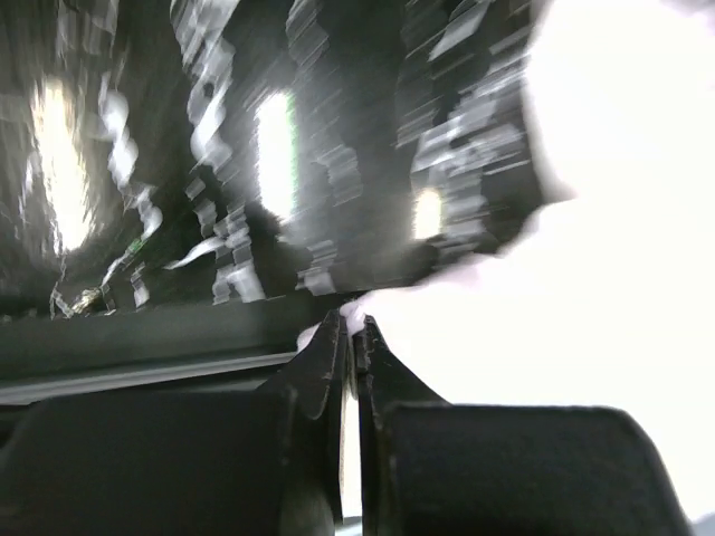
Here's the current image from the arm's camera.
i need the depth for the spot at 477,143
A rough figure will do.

~23 centimeters

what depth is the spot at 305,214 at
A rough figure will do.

~21 centimeters

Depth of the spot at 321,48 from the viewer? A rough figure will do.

~19 centimeters

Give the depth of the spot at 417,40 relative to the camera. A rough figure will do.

~20 centimeters

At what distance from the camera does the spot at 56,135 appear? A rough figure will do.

~16 centimeters

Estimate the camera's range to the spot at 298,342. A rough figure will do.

~23 centimeters

